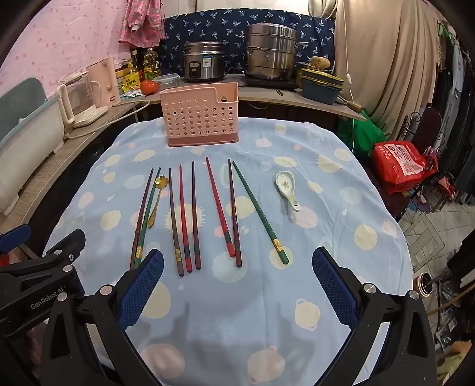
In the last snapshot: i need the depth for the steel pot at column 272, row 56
0.69 m
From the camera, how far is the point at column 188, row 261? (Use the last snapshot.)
0.23 m
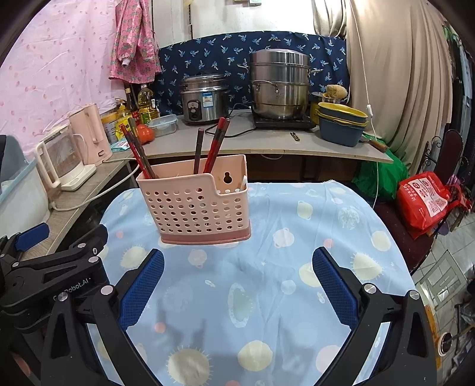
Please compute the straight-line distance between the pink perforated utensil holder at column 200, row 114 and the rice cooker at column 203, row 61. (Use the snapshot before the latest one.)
0.69 m
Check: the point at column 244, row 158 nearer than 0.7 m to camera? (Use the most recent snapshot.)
yes
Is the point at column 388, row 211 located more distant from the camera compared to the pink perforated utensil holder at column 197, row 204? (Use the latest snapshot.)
yes
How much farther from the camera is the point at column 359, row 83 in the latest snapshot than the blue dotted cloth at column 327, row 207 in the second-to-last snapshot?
0.41 m
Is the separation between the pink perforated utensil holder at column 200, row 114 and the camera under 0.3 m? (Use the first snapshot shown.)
no
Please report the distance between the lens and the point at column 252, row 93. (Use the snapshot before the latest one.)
0.73 m
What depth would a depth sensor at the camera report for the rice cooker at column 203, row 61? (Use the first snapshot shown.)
0.79 m
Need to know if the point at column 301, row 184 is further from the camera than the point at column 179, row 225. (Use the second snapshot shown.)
yes
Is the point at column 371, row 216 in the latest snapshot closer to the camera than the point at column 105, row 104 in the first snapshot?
yes
